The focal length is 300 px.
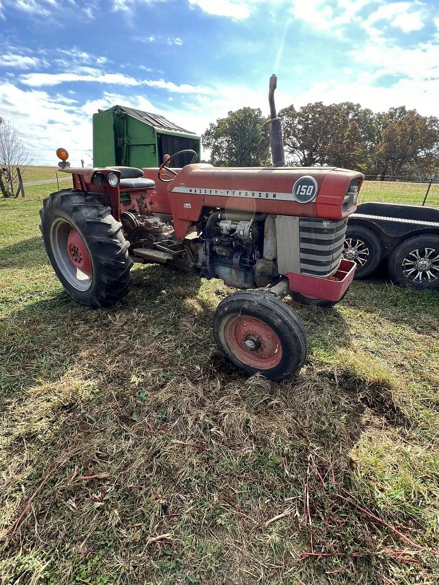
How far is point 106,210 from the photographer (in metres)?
2.87

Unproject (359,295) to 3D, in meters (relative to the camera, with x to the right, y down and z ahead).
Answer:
(1.73, 0.04, 3.68)

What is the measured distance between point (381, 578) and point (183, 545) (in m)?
0.84

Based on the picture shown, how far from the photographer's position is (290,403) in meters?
2.01

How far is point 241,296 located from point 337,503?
1288 mm

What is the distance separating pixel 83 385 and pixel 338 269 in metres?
2.40

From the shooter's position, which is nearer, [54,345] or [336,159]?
[54,345]

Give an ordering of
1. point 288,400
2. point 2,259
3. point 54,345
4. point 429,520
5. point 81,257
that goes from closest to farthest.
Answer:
point 429,520
point 288,400
point 54,345
point 81,257
point 2,259

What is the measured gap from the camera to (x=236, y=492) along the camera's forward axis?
1.52 metres

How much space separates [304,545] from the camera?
134 cm

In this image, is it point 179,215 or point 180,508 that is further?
point 179,215

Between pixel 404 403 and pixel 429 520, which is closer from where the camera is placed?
pixel 429 520

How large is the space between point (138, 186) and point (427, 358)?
137 inches

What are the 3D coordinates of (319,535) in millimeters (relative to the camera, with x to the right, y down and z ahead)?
(463, 1119, 1372)

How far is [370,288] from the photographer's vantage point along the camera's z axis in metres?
3.87

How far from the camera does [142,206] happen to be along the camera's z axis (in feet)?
13.2

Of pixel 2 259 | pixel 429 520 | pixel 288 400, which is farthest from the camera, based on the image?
pixel 2 259

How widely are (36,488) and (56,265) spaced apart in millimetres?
2391

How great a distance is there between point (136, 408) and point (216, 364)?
697 millimetres

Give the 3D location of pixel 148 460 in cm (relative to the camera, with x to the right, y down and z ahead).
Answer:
(-39, 93, 165)

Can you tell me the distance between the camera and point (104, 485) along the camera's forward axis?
153cm

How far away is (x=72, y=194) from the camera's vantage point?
2.95 metres

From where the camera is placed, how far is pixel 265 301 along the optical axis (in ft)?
6.73
